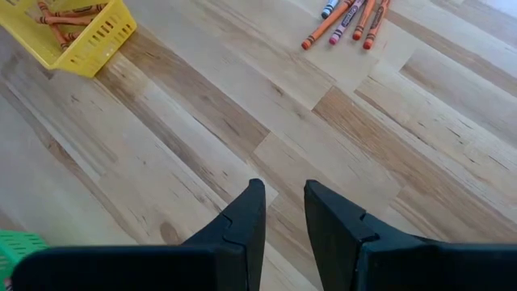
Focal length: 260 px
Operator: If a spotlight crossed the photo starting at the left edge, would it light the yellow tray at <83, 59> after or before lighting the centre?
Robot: before
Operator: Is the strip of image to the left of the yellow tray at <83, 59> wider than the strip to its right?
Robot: no
